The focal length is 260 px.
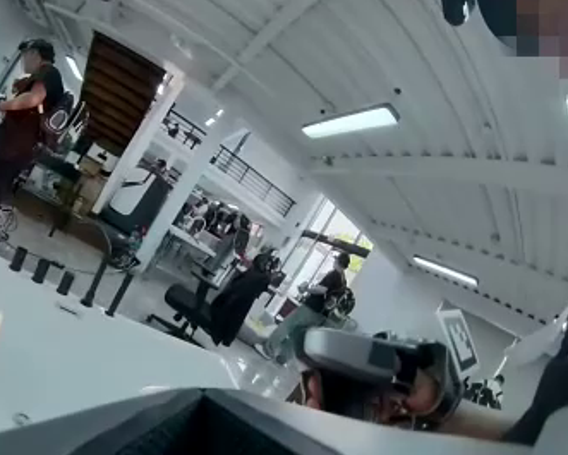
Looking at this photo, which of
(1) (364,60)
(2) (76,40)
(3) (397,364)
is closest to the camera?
(3) (397,364)

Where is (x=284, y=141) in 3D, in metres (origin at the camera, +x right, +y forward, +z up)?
(0.032, 3.788, 1.231)

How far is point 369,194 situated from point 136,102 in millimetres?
3895

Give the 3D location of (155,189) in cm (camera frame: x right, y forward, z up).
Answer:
(-177.2, 335.1, 58.0)

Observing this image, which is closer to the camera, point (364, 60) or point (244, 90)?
point (364, 60)

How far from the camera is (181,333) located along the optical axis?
190.8 centimetres

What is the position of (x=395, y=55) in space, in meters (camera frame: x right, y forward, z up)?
(0.869, 1.800, 1.233)

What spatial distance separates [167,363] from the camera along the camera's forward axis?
30.05 inches

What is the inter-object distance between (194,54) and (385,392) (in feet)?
12.124

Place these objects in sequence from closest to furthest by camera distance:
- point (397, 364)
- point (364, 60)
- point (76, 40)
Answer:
point (397, 364), point (364, 60), point (76, 40)

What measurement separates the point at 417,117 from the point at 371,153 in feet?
3.104

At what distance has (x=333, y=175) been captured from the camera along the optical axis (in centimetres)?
417.9

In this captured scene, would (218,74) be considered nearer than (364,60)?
No

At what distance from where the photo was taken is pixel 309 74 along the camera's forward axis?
2.460 m

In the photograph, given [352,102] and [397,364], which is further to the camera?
[352,102]

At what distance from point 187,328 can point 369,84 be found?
2605 millimetres

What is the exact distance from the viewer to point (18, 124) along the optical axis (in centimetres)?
96.3

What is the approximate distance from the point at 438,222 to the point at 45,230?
16.131 ft

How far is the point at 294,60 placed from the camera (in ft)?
7.780

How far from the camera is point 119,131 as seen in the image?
12.731ft

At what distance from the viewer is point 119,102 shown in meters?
3.543

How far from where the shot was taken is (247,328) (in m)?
3.418

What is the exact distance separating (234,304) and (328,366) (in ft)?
5.592
